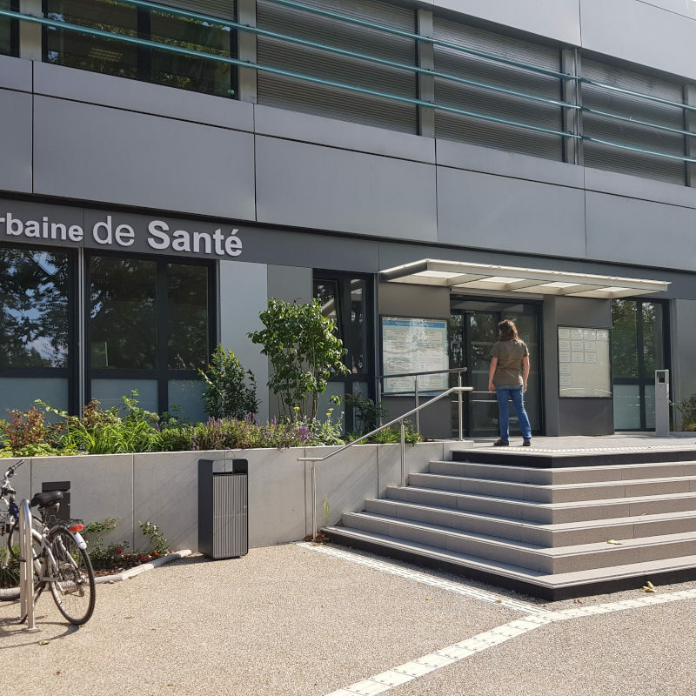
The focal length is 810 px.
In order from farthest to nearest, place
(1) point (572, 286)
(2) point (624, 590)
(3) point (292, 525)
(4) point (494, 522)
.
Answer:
(1) point (572, 286) > (3) point (292, 525) > (4) point (494, 522) > (2) point (624, 590)

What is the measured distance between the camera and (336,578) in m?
7.87

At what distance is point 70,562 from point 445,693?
10.4 feet

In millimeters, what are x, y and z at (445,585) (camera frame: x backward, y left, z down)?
(-7512, -899, 2196)

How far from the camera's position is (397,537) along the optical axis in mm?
9453

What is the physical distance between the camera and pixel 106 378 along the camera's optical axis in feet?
36.9

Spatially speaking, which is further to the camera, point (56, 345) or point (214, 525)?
point (56, 345)

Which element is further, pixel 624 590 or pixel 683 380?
pixel 683 380

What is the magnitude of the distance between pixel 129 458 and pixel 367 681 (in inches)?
194

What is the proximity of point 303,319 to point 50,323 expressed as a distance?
11.3 ft

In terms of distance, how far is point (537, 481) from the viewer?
9117 mm

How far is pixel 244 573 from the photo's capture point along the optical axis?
8.18 metres

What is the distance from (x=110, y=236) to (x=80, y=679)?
7.47 metres

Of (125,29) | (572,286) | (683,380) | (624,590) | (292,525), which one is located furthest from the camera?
(683,380)

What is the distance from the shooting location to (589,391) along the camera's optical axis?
15945mm

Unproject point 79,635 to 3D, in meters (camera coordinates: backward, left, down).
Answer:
(-6.01, 1.99, 2.13)

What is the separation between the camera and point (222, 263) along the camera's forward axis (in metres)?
12.1

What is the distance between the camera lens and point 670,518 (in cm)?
839

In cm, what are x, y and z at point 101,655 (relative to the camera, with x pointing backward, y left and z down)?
(-551, 168, 209)

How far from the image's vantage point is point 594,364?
16.1m

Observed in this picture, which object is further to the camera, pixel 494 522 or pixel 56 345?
pixel 56 345

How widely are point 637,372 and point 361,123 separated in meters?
8.20

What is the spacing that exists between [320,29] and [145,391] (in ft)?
21.9
